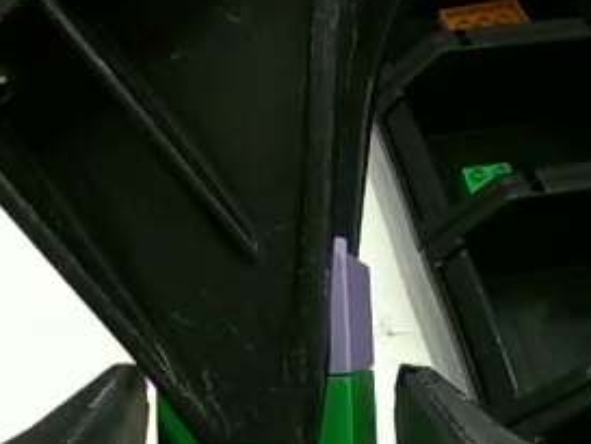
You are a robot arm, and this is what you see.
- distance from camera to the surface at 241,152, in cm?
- about 12.6cm
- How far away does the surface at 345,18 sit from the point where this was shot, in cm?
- about 12.0cm
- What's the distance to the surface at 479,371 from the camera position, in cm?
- about 44.9cm
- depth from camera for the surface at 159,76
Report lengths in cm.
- about 12.8cm
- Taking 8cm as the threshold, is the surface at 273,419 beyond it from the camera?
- yep
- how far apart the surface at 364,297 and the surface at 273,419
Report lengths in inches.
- about 1.3in
